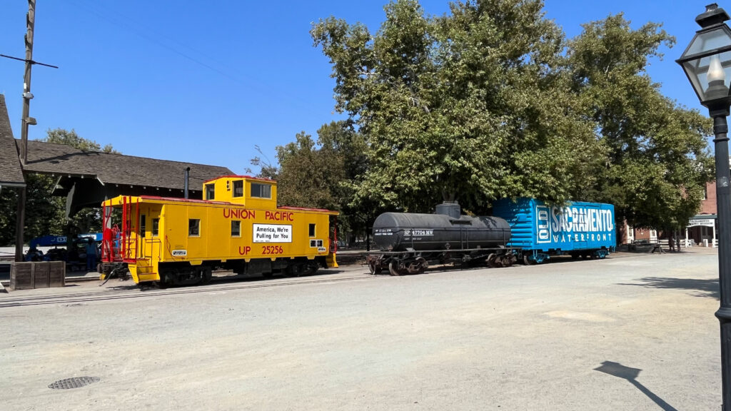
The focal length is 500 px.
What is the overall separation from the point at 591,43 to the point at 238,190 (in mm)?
36135

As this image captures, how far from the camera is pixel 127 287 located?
1806 cm

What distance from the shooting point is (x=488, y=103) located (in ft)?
96.5

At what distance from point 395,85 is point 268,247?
50.7ft

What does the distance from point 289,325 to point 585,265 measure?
20.6 metres

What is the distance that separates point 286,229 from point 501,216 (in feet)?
46.1

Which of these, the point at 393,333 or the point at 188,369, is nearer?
the point at 188,369

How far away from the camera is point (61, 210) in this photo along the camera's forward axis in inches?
1475

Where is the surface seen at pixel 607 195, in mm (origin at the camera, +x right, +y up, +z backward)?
(19950, 855, -40906)

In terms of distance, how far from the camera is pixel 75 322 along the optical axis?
9.75 meters

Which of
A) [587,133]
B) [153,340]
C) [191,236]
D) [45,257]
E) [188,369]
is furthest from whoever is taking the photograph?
[587,133]

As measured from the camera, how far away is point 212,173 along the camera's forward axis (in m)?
30.1

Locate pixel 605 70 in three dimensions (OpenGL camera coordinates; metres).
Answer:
(21.34, 11.99, -44.16)

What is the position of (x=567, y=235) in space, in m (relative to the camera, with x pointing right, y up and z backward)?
(12.46, -1.87, -30.50)

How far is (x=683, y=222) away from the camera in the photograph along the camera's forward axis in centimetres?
4459

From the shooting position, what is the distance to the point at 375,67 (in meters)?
30.9

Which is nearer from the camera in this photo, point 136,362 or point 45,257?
point 136,362

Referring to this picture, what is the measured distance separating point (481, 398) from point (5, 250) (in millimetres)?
57308

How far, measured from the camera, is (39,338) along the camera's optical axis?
830cm

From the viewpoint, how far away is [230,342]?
7922mm

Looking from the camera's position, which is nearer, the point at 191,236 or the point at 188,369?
the point at 188,369

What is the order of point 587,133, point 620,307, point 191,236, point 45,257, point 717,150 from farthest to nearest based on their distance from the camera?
point 587,133 → point 45,257 → point 191,236 → point 620,307 → point 717,150

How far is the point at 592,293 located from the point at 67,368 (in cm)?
1206
